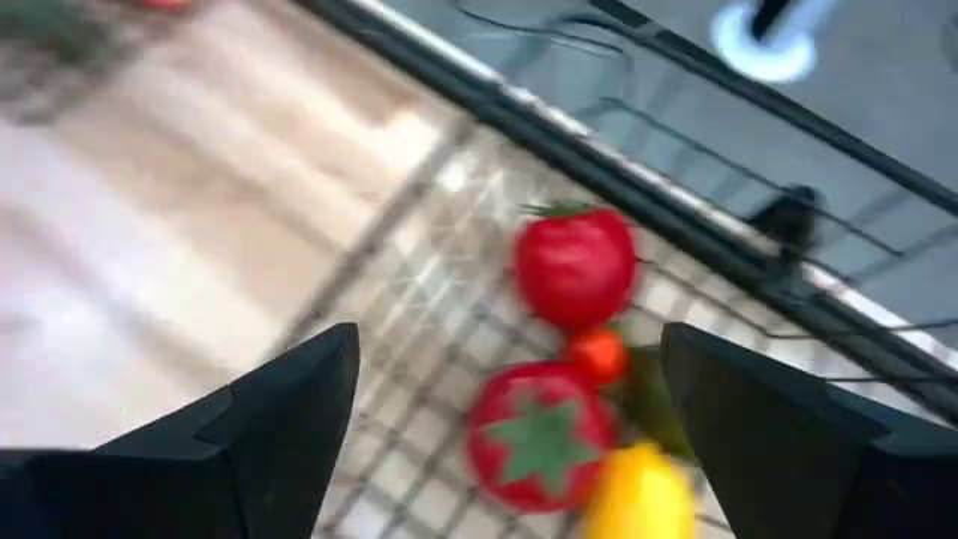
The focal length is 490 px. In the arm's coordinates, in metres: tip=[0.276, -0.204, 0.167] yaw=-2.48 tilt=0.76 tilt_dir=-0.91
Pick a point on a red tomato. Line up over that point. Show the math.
Red tomato: at (541, 428)
Spot straight below the gripper: (498, 408)
Error right in the picture ≈ 0.017 m
Error up in the picture ≈ -0.009 m
Picture right, in the arm's axes = (cos(yaw), sin(yaw)) = (cos(-2.48), sin(-2.48)) = (-0.789, -0.614)
Picture up, in the arm's axes = (-sin(yaw), cos(yaw)) = (0.614, -0.789)
Move = error right × picture right + error up × picture up = 0.017 × (-0.789, -0.614) + (-0.009) × (0.614, -0.789) = (-0.019, -0.003) m
New position = tip + move = (0.276, -0.204) + (-0.019, -0.003) = (0.257, -0.207) m
Distance to move = √((-0.019)² + (-0.003)²) = 0.019 m
Already lined up (within 0.02 m)? 0.019 < 0.02, so yes
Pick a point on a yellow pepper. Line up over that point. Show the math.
Yellow pepper: at (644, 499)
Spot straight below the gripper: (498, 408)
Error right in the picture ≈ 0.064 m
Error up in the picture ≈ -0.037 m
Picture right, in the arm's axes = (cos(yaw), sin(yaw)) = (cos(-2.48), sin(-2.48)) = (-0.789, -0.614)
Picture up, in the arm's axes = (-sin(yaw), cos(yaw)) = (0.614, -0.789)
Move = error right × picture right + error up × picture up = 0.064 × (-0.789, -0.614) + (-0.037) × (0.614, -0.789) = (-0.073, -0.010) m
New position = tip + move = (0.276, -0.204) + (-0.073, -0.010) = (0.203, -0.214) m
Distance to move = √((-0.073)² + (-0.010)²) = 0.074 m
Already lined up (within 0.02 m)? 0.074 ≥ 0.02, so no
